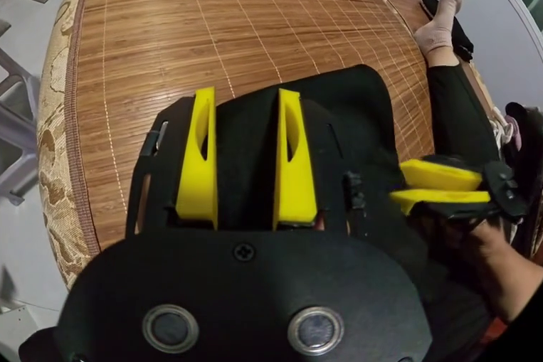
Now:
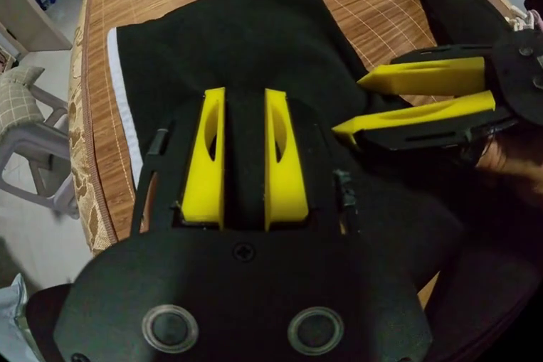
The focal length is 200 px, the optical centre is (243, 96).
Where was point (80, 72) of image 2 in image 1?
[62, 85]
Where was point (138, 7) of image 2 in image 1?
[158, 9]
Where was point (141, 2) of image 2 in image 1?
[164, 3]
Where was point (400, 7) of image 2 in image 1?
[416, 98]
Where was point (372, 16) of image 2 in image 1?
[397, 107]
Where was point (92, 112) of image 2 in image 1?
[83, 164]
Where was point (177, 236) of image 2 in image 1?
on the gripper
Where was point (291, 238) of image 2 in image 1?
on the gripper
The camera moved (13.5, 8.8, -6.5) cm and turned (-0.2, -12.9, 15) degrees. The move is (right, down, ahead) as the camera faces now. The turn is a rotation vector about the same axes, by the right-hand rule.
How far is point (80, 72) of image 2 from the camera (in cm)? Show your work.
Match in image 1: (62, 85)
Lens distortion: too large to triangulate
Estimated depth ≈ 31.9 cm
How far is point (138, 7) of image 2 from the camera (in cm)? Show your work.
Match in image 1: (158, 9)
Lens distortion: too large to triangulate
Estimated depth ≈ 39.6 cm
